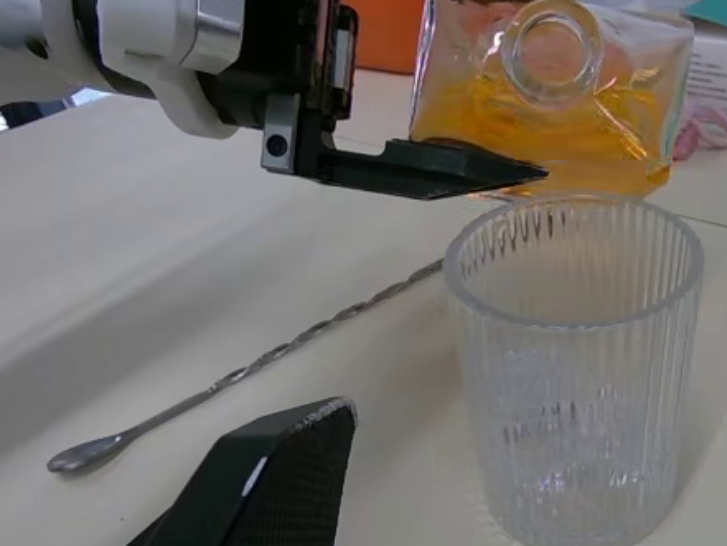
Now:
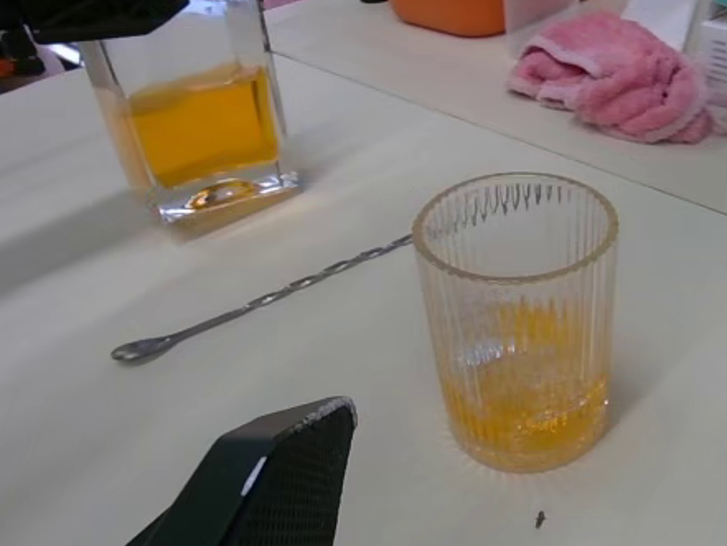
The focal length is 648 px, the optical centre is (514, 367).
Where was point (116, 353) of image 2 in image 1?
[54, 464]
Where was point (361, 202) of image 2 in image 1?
[331, 253]
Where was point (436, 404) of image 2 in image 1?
[465, 482]
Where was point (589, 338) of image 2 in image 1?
[673, 386]
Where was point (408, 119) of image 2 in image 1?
hidden
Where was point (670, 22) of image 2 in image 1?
hidden
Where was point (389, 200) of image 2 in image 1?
[363, 248]
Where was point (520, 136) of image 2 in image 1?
hidden
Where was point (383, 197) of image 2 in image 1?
[355, 245]
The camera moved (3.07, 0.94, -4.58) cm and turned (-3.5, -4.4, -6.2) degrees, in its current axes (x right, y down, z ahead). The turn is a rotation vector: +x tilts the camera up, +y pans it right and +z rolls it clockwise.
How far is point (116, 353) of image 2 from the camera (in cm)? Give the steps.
Match in image 1: (54, 464)
Lens distortion: too large to triangulate
Estimated depth: about 30.6 cm
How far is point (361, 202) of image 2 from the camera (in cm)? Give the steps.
Match in image 1: (331, 253)
Lens distortion: small
With the camera's turn undone = (331, 253) rotated by (3.5, 4.4, 6.2) degrees = (397, 198)
Parallax in x = 397 - 361 = 36 px
Pixels from centre = 397 - 514 = -117 px
Depth = (focal length * move right - pixels from centre * move ahead) / parallax = (648 * 3.07 - (-117) * (-4.58)) / 36 = (1989.36 - 535.86) / 36 = 1453.5 / 36 = 40.4 cm
